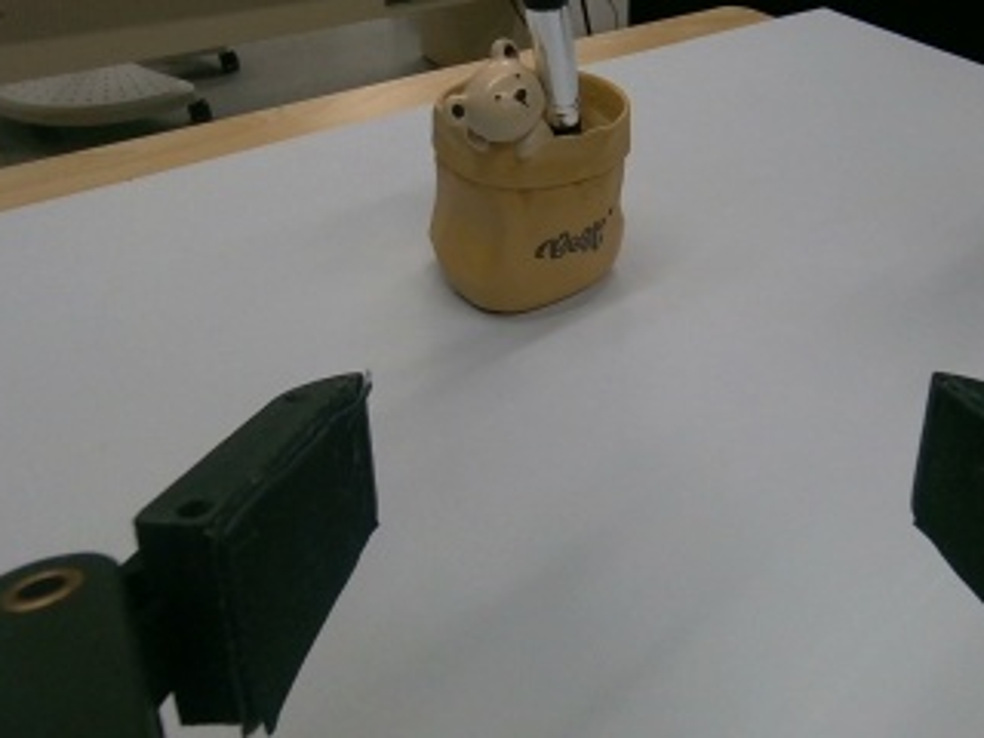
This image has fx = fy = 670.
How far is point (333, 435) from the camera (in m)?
0.081
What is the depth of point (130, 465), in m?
0.224
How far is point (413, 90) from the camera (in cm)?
49.6
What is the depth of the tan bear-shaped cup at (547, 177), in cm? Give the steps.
Actual size ≈ 7.4 cm
Edge pixels: (439, 175), (623, 180)
Size in the image = √((623 − 439)² + (180 − 175)²) = 184 px
Depth = focal length × actual size ÷ size in the image = 670 × 7.4 ÷ 184 = 26.9 cm
